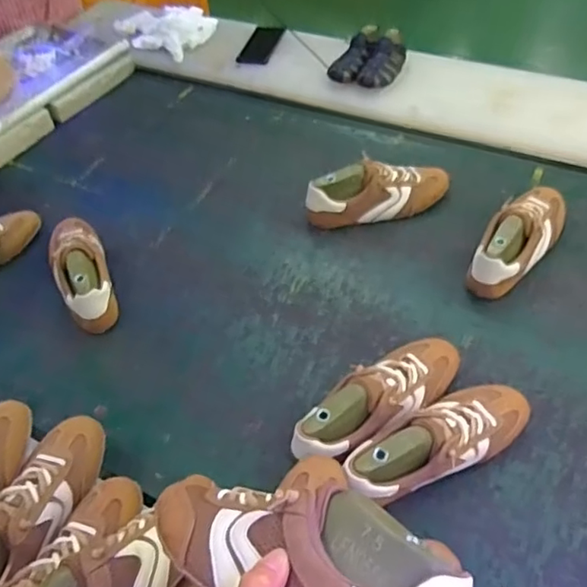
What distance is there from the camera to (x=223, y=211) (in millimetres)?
1042

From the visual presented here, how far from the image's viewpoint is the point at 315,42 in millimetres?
1280

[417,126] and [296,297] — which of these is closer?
[296,297]

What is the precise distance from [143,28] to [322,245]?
0.867 meters

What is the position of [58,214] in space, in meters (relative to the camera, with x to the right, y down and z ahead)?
(-0.438, -0.147, 1.060)

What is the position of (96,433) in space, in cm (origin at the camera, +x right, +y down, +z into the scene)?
(-23.4, 16.6, 67.5)

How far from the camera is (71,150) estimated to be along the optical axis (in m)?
1.237

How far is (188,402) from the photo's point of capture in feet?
2.542

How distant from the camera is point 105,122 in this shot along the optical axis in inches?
51.24

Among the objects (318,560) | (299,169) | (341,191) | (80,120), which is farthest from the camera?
(80,120)

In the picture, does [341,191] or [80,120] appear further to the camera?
[80,120]

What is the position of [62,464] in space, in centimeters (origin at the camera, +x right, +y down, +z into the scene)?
(-25.6, 19.0, 63.0)

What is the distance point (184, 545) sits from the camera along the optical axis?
0.381 m

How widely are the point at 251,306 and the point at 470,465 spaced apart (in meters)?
0.397

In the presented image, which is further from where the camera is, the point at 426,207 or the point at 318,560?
the point at 426,207

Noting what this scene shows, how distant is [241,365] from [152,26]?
102.6 centimetres

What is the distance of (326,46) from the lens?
127.2 cm

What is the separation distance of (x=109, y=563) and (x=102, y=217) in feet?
2.289

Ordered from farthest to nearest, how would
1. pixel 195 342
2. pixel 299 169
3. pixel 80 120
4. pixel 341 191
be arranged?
1. pixel 80 120
2. pixel 299 169
3. pixel 341 191
4. pixel 195 342

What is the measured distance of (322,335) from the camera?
84.1cm

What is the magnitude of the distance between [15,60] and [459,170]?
1.039 meters

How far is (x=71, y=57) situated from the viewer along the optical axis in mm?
1358

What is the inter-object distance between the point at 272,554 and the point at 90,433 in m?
0.394
